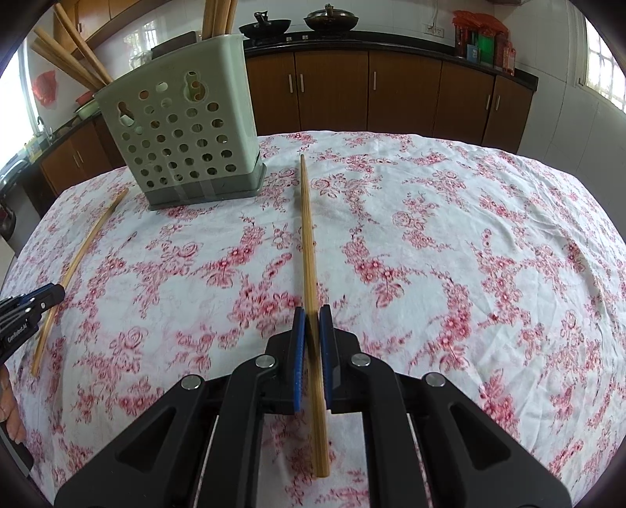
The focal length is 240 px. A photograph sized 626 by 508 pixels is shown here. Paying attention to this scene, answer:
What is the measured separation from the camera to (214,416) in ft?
0.199

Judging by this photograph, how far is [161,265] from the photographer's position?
0.157 meters

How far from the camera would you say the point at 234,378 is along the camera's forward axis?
65 millimetres

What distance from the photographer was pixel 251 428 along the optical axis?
1.88 inches

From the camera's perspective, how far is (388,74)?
922 millimetres

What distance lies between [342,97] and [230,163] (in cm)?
115.8

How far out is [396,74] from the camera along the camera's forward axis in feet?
3.002

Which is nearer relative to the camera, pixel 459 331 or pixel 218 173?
pixel 459 331

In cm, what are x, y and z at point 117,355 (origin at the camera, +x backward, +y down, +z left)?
(-10.9, 6.6, 12.8)

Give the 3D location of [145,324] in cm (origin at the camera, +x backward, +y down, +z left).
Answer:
(-12.5, 4.6, 10.9)

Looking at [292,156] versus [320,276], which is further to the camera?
[292,156]

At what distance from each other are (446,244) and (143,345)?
8.50 inches

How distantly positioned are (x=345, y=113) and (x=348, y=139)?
41.36 inches

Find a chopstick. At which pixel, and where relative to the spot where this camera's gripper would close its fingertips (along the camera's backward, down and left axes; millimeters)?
(308, 242), offset (-27, -44, 4)

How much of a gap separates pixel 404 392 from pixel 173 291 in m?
0.145

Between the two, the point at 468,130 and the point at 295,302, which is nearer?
the point at 295,302

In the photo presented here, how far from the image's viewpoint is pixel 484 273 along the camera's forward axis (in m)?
0.135

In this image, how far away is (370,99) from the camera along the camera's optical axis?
3.435 ft
